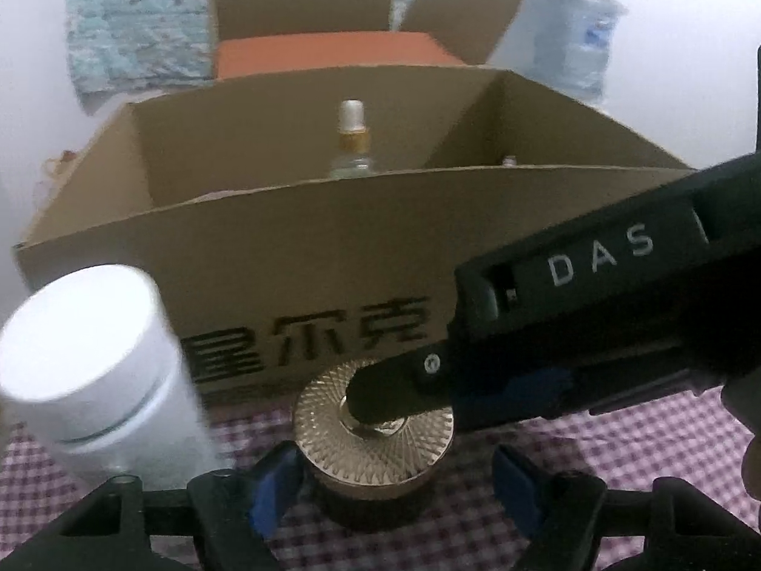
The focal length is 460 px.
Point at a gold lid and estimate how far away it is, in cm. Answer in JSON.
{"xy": [361, 461], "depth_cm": 13.7}
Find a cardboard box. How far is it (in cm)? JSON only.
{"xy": [277, 15], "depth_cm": 78.5}
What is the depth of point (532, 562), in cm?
6.8
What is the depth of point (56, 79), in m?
0.797
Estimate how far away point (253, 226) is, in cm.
13.9
